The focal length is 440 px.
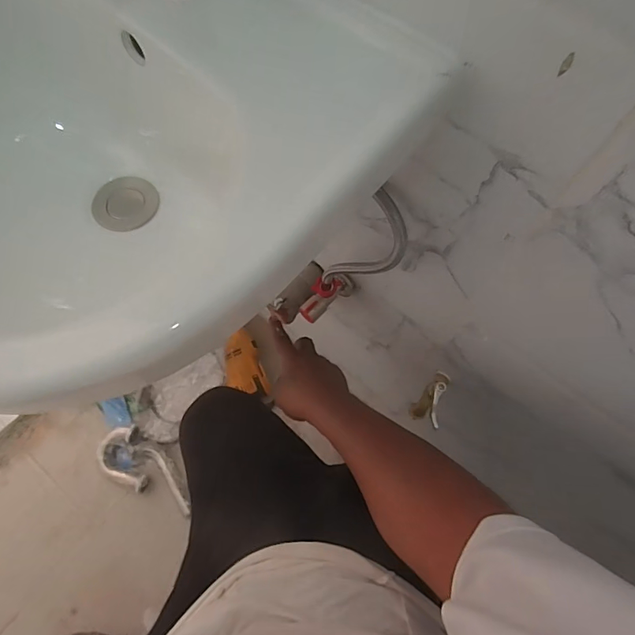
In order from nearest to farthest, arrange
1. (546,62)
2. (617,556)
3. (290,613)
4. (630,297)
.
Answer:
(546,62), (630,297), (290,613), (617,556)

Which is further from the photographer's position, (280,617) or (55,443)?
(55,443)

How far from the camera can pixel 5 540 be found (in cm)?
93.0

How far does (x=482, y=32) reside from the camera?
25.3 cm

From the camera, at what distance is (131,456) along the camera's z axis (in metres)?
0.975

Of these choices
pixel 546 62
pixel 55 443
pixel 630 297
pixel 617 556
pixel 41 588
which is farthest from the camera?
pixel 55 443

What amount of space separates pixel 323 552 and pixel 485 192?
1.161ft

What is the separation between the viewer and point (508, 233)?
350 millimetres

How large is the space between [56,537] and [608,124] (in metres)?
1.153

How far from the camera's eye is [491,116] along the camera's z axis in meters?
0.284

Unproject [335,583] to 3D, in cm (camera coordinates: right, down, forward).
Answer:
(1.6, 24.5, 40.2)

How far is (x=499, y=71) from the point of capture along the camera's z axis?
10.28 inches

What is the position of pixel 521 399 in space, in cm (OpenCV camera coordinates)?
(26.4, 10.5, 56.2)

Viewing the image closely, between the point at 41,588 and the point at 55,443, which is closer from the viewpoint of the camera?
the point at 41,588

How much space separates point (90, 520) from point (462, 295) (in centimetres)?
92.9

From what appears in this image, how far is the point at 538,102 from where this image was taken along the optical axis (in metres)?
0.260

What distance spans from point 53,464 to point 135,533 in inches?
9.77

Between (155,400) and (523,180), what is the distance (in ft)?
3.064

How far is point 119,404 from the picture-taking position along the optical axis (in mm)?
1005

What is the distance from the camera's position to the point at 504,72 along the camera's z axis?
26.0 cm

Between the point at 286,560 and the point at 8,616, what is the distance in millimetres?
821

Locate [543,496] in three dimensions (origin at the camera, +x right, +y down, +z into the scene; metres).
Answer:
(0.351, 0.278, 0.676)

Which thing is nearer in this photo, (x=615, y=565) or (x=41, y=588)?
(x=615, y=565)
